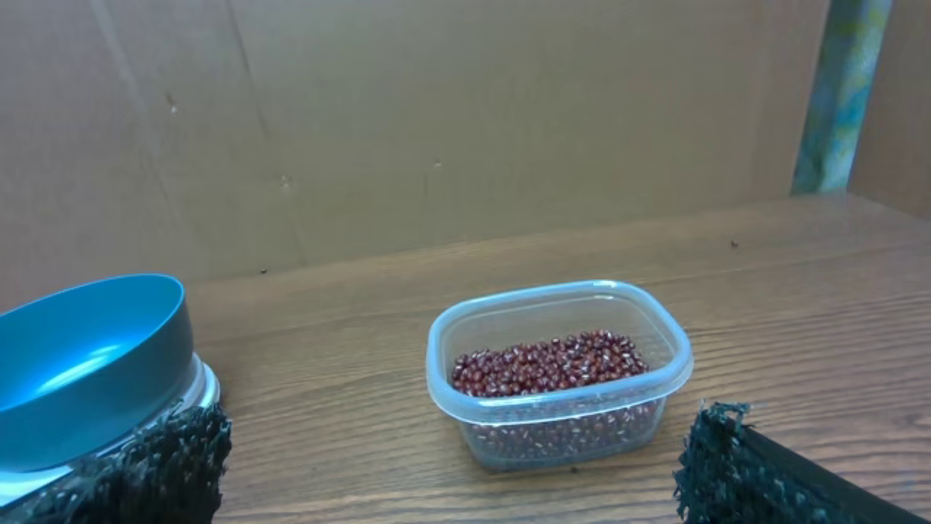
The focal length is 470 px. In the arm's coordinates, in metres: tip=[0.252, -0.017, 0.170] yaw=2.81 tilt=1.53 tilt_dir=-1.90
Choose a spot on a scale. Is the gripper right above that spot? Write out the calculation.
Scale: pixel (207, 386)
Spot straight below the gripper: below the picture
Offset right in the picture: about -0.229 m
Offset up in the picture: about 0.223 m
Picture right, in the arm's axes = (cos(yaw), sin(yaw)) = (cos(2.81), sin(2.81)) = (-0.946, 0.326)
Picture up, in the arm's axes = (-sin(yaw), cos(yaw)) = (-0.326, -0.946)
Move = offset right * picture right + offset up * picture up = -0.229 * (-0.946, 0.326) + 0.223 * (-0.326, -0.946) = (0.144, -0.286) m
Goal = tip + move = (0.252, -0.017) + (0.144, -0.286) = (0.396, -0.303) m
Distance to move = sqrt(0.144^2 + (-0.286)^2) = 0.320 m
Lined up (within 0.02 m)? 0.320 >= 0.02, so no
